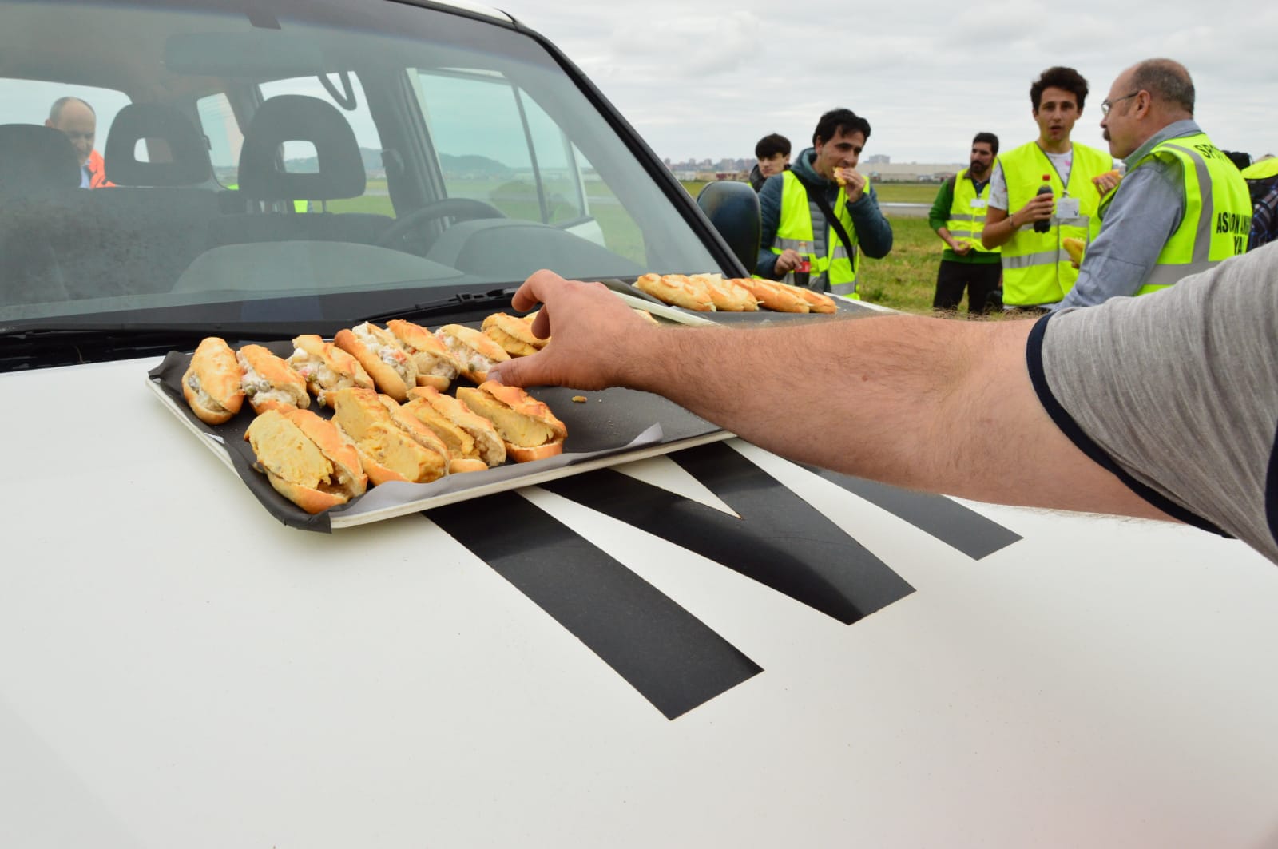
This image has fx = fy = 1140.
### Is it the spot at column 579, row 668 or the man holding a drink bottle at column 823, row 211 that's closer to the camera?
spot at column 579, row 668

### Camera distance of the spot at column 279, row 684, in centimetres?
102.2

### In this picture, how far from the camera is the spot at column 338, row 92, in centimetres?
186.5

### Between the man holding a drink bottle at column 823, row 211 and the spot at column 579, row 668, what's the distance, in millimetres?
3964

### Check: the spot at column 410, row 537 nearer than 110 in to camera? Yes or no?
yes

